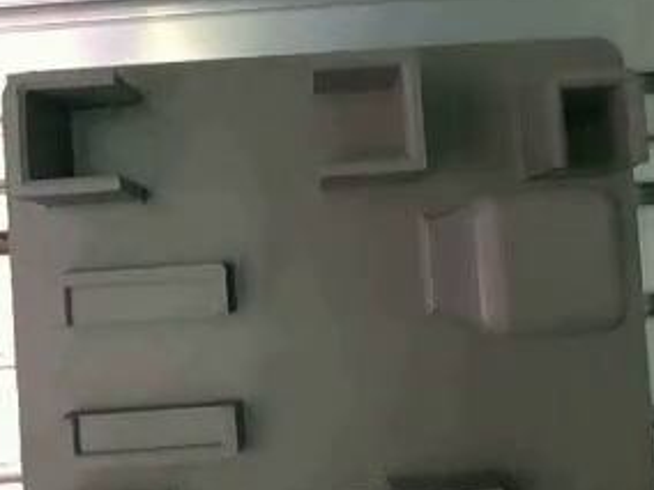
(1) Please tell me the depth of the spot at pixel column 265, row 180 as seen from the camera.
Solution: 0.314 metres
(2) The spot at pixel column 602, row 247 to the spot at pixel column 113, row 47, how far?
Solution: 0.206 metres
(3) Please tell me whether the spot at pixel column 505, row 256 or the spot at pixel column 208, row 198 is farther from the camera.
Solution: The spot at pixel column 208, row 198
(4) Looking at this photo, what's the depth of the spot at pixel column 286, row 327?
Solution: 0.314 metres
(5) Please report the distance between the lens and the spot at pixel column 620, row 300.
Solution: 0.178 metres
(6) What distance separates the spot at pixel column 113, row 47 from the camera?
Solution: 0.322 metres
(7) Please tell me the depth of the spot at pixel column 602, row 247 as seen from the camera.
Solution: 0.178 metres
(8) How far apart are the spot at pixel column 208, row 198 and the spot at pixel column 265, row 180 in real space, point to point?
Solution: 0.021 metres
